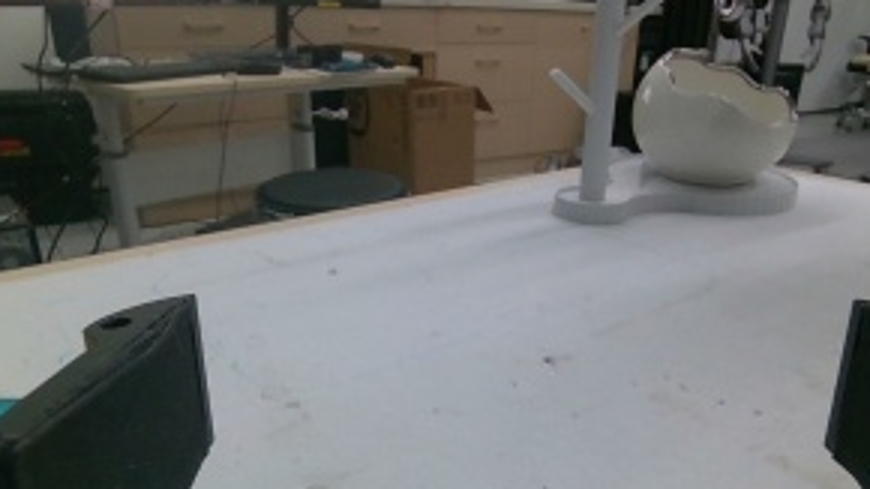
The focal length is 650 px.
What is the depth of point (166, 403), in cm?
7.7
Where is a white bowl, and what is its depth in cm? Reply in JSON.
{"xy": [715, 121], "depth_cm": 51.4}
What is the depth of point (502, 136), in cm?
309.4
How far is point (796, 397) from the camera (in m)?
0.275
